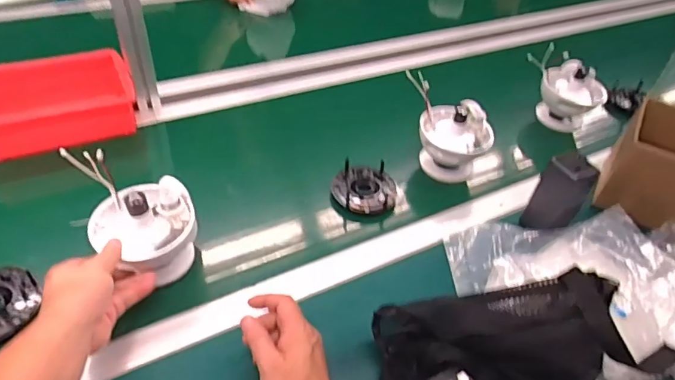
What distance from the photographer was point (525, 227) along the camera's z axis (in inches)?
27.24

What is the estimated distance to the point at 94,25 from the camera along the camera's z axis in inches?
47.89

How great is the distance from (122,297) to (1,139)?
385mm

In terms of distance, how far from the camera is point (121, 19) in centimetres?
74.1

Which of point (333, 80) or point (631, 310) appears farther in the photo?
point (333, 80)

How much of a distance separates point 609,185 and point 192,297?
63.7 centimetres

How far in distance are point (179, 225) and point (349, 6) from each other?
3.732ft

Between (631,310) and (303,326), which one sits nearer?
(303,326)

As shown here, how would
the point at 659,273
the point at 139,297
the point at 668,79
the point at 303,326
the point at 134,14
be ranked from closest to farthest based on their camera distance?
the point at 303,326
the point at 139,297
the point at 659,273
the point at 134,14
the point at 668,79

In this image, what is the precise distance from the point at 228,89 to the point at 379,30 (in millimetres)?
768

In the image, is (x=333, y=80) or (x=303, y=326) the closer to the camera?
(x=303, y=326)

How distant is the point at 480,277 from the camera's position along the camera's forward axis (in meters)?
0.625

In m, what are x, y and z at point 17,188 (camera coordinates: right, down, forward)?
(-0.540, -0.002, 0.792)

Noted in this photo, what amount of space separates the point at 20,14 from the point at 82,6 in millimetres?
140

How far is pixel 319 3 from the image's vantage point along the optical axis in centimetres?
146.4

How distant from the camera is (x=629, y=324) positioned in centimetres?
55.6

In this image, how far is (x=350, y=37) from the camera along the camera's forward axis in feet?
5.066

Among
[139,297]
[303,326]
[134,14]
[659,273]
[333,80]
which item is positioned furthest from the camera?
[333,80]

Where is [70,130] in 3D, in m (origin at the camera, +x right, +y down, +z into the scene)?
(-0.428, -0.095, 0.753)

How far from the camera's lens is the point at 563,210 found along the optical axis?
640 mm

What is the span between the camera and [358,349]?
22.59 inches

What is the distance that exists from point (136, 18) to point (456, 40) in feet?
2.355

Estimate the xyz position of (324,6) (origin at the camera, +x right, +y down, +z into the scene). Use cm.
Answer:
(-4.0, -57.4, 147.4)
